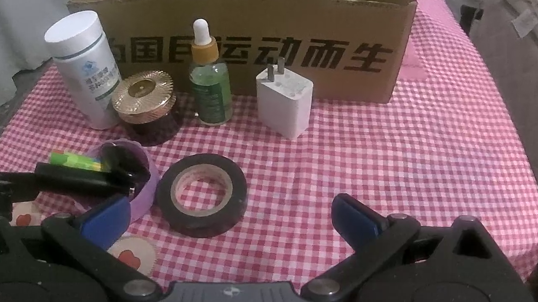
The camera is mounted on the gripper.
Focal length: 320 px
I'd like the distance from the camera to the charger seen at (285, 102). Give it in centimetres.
Roughly 24.4 cm.

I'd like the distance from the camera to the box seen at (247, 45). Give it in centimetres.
Roughly 26.5 cm.

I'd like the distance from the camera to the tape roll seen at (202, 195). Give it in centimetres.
Roughly 23.7 cm.

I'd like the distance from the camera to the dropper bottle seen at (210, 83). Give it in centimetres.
Roughly 25.1 cm.

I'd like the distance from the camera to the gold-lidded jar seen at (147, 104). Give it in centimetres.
Roughly 25.0 cm.

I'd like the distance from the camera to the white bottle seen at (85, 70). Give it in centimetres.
Roughly 24.3 cm.

